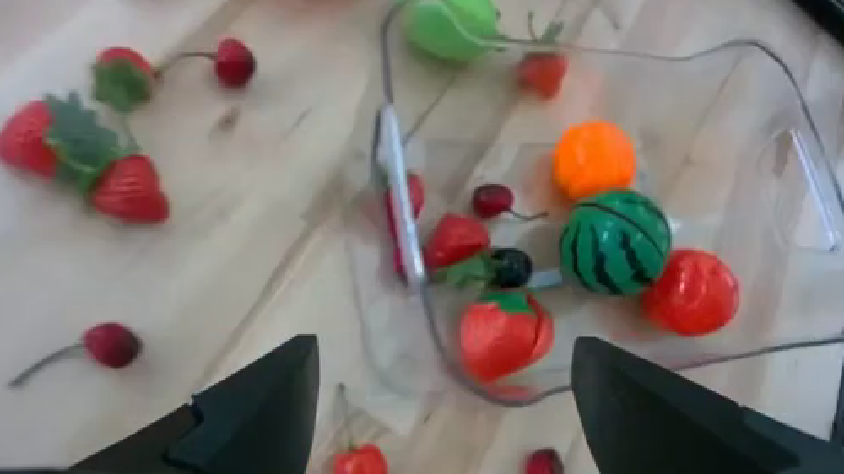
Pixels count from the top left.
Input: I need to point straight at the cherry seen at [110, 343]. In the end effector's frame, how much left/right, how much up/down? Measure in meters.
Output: Go 0.131 m left and 0.054 m down.
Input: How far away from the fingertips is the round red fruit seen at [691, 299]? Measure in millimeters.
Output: I'd put it at 264 mm.
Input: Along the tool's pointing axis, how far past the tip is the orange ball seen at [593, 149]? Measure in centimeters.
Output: About 24.2 cm, forward only.
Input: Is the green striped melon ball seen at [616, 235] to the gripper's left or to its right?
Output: My answer: right.
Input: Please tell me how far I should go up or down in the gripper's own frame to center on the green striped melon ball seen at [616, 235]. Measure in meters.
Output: Shift 0.032 m down.
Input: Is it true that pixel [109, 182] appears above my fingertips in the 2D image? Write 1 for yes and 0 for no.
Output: 1.
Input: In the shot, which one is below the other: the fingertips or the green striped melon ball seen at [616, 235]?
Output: The fingertips appear below the green striped melon ball seen at [616, 235] in the shot.
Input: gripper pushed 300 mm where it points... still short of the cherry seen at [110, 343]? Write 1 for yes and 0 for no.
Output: 0
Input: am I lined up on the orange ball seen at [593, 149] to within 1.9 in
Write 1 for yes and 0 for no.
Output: 0
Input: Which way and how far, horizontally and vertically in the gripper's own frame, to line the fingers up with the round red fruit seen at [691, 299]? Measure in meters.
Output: Move 0.161 m right and 0.073 m down.
